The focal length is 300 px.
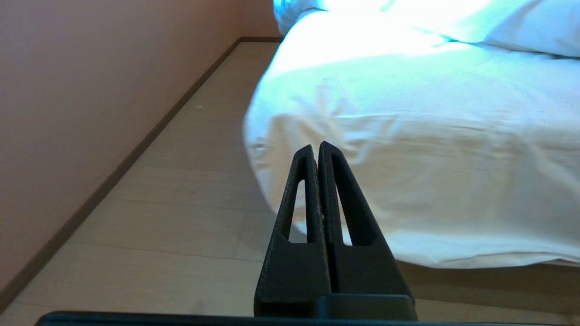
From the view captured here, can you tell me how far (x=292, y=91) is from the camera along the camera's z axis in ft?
1.554

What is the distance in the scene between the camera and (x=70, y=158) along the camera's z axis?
954 millimetres

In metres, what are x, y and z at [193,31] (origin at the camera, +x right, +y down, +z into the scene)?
(-0.571, -0.791, 1.720)

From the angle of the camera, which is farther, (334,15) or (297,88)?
(334,15)

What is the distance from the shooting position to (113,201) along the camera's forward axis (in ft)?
3.542

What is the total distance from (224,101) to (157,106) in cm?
37.2

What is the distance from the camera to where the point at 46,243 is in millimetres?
887

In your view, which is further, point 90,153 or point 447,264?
point 90,153

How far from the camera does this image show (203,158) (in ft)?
4.150

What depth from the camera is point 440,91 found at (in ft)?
1.439

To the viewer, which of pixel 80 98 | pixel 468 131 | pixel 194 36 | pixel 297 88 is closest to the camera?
pixel 468 131

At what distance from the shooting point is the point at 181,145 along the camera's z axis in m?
1.345

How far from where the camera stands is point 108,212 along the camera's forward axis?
104.1 centimetres

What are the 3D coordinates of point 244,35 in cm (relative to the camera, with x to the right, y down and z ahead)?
(-40.9, -113.7, 255.4)

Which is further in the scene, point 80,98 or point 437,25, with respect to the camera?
point 80,98

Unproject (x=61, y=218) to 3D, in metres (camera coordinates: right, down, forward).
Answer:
(-0.734, 0.166, 0.935)

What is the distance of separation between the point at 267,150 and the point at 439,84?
28.4cm

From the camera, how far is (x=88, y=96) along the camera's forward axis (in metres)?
1.008

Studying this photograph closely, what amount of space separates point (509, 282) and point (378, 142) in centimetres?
63.5

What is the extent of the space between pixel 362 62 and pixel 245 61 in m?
1.791

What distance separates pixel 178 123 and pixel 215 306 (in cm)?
100.9

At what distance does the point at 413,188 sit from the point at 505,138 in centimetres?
14.2

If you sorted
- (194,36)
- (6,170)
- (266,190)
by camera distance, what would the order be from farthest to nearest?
(194,36), (6,170), (266,190)
